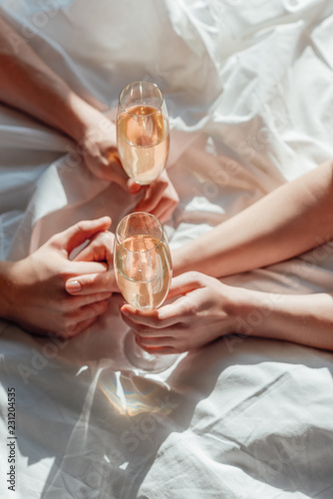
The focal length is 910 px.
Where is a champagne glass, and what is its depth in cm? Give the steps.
Pixel: (144, 277)
Edge pixels: (140, 212), (148, 369)
Apparent size = √((148 − 140)² + (369 − 212)²) = 157 px
True size ≈ 17.5 cm
Distance from the camera = focal length × true size ÷ apparent size = 910 × 17.5 ÷ 157 = 101.4 cm
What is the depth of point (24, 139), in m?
1.195
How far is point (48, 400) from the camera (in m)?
1.064
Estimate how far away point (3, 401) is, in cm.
105.0
